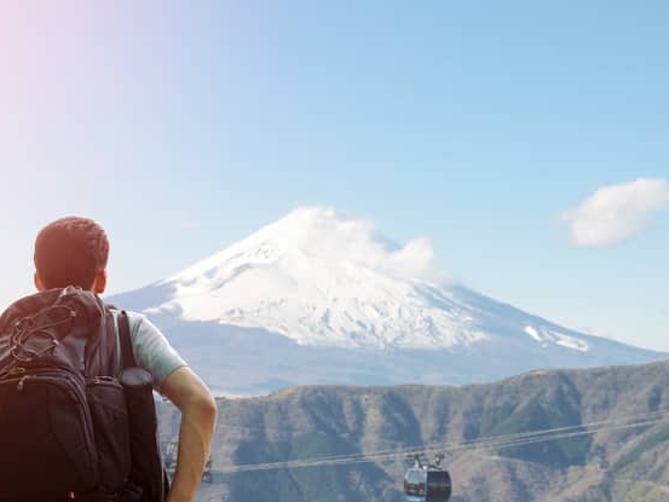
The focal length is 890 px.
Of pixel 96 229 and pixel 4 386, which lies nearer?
pixel 4 386

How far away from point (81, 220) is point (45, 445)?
95cm

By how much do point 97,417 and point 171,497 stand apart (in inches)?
16.1

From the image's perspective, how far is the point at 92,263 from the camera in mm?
3398

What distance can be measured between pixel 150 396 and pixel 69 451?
1.12 feet

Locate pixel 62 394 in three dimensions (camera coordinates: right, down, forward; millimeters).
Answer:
(-906, 480, 2914)

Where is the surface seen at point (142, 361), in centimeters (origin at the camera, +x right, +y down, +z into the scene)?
(-70, 40, 318)

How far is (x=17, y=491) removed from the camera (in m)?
2.88

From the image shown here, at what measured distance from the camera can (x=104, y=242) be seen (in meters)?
3.51

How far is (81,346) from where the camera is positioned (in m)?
3.08

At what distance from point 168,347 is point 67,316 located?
15.1 inches

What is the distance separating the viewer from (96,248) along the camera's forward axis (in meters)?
3.42

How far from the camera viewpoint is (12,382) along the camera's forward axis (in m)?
2.94

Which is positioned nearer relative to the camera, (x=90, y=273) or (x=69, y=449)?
(x=69, y=449)

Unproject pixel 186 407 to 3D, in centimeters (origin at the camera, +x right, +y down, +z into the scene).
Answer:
(-52, 55, 311)

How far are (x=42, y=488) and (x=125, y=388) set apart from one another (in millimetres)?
429

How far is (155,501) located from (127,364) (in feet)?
1.64

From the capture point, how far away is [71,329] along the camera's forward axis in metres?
3.12

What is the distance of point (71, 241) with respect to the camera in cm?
339

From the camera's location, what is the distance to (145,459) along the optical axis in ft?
10.0
